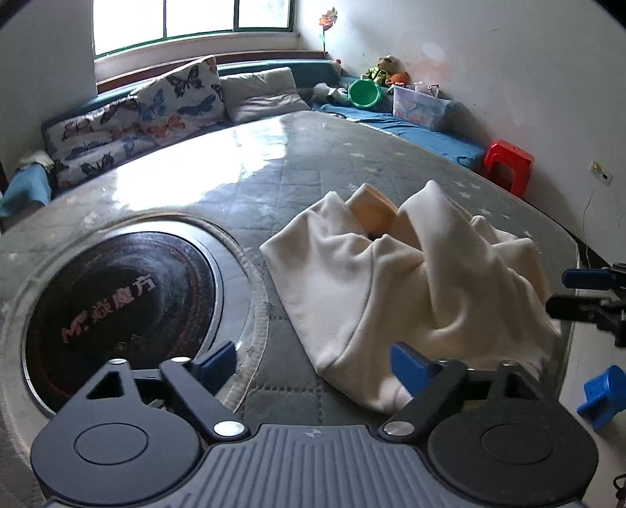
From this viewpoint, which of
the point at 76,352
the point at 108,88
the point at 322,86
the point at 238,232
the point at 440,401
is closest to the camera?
the point at 440,401

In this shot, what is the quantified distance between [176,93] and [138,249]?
161.0cm

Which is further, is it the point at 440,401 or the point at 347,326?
the point at 347,326

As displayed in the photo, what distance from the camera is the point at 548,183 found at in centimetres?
139.5

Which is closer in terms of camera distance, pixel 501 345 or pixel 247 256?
pixel 501 345

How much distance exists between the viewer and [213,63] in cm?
139.2

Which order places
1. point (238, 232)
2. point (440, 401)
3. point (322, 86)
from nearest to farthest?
point (440, 401), point (238, 232), point (322, 86)

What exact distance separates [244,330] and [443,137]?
6.234 feet

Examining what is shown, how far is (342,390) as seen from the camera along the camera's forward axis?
18.3 centimetres

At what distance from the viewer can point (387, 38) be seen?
67.65 inches

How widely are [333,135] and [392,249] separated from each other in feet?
1.35

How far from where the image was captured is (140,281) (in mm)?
249

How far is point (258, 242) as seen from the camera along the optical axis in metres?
0.29

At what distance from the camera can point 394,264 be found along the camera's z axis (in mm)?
219

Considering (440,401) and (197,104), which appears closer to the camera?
(440,401)

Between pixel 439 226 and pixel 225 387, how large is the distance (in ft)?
0.67

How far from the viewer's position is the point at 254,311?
0.23 meters

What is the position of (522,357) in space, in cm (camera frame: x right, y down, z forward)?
(17.0, 6.7, 18.9)

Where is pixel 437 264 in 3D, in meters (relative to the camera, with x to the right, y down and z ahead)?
(0.093, -0.009, 0.210)

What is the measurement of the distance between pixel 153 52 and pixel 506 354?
2.76 metres

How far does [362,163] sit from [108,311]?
0.41m

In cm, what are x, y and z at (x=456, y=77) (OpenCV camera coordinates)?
(99.4, -141.6, 153.6)

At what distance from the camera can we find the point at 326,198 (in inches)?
11.51
